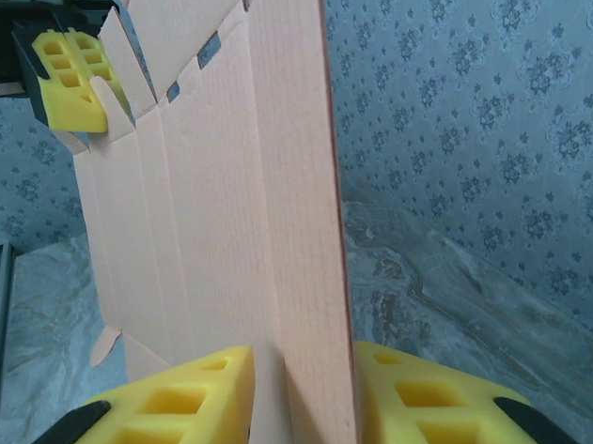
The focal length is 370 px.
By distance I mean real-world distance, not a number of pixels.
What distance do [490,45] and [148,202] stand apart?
50.4cm

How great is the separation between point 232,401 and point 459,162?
615 mm

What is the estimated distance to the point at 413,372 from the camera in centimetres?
7.4

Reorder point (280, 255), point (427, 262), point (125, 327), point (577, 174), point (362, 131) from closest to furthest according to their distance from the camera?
1. point (280, 255)
2. point (125, 327)
3. point (577, 174)
4. point (427, 262)
5. point (362, 131)

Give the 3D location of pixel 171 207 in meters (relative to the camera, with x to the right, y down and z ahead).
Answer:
(-0.057, -0.006, 0.169)

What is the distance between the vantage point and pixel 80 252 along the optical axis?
71.2 cm

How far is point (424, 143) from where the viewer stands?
0.654 metres

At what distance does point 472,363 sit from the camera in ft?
1.519

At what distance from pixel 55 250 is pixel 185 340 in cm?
68.4

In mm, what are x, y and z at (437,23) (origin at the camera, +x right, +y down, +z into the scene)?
(212, -299, 547)

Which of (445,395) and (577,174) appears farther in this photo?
(577,174)

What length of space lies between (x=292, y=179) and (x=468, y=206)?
24.12 inches

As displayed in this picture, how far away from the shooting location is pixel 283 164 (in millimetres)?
80

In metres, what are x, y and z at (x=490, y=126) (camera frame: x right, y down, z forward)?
(0.281, -0.139, 0.529)

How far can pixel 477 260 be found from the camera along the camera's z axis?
1.983 ft

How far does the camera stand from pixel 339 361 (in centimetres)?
6.9

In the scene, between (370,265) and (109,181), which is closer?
(109,181)

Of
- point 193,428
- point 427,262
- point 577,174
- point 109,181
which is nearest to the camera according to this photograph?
point 193,428

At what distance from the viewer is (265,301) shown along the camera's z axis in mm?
111

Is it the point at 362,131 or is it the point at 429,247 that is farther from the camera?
the point at 362,131

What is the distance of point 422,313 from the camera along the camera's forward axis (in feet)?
1.742

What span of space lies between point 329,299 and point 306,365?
20 mm

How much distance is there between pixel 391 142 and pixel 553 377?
46.9 centimetres
